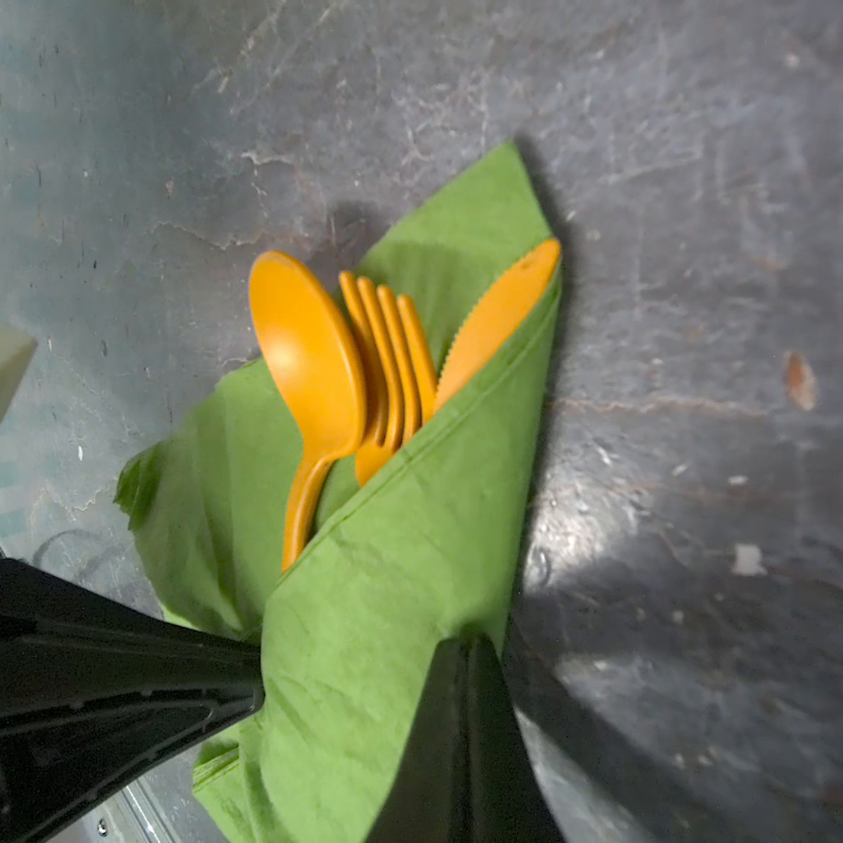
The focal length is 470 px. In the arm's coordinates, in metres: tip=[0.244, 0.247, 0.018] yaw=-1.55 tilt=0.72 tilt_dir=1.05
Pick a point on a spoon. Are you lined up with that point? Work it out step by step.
Spoon: at (308, 366)
Going straight down, the gripper lands at: (484, 654)
Error right in the image ≈ -0.036 m
Error up in the image ≈ 0.058 m
Image right, in the arm's axes = (cos(yaw), sin(yaw)) = (cos(-1.55), sin(-1.55)) = (0.021, -1.000)
Image up, in the arm's axes = (-sin(yaw), cos(yaw)) = (1.000, 0.021)
Move = error right · image right + error up · image up = -0.036 · (0.021, -1.000) + 0.058 · (1.000, 0.021) = (0.057, 0.037) m
Target = tip + move = (0.244, 0.247) + (0.057, 0.037) = (0.301, 0.284) m
Length of the move = √(0.057² + 0.037²) = 0.068 m
Lined up (within 0.02 m)? 0.068 ≥ 0.02, so no
